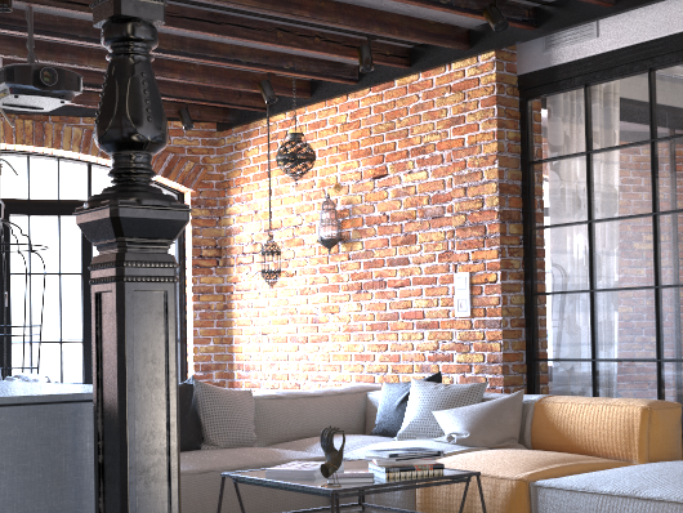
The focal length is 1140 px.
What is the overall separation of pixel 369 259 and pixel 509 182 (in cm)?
122

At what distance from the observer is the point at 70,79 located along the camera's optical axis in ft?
18.6

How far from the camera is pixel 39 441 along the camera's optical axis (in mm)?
2685

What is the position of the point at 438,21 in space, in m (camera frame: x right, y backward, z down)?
(0.55, -6.49, -1.32)

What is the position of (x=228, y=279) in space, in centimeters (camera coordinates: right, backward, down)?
(-86, -871, 17)

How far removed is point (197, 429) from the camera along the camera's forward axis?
19.4ft

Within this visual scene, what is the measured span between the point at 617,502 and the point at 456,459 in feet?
3.34

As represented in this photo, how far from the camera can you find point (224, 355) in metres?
8.73

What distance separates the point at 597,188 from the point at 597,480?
2.07 metres

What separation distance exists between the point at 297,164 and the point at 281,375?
1634 mm

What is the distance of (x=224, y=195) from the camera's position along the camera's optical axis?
8.79 meters

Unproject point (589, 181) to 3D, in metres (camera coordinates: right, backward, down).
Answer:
(1.34, -6.24, -0.41)

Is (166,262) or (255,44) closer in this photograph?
(166,262)

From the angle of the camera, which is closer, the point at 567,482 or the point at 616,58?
the point at 567,482

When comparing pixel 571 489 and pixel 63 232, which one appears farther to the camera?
pixel 63 232

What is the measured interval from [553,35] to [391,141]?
4.24 feet

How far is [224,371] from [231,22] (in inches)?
130

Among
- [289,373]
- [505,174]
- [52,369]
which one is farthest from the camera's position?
[52,369]

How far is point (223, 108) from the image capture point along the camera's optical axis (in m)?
8.64

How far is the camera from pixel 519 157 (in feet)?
21.7

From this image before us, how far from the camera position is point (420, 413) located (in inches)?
239

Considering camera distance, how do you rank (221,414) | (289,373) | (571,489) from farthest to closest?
(289,373) → (221,414) → (571,489)

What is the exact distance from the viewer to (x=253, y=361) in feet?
27.7
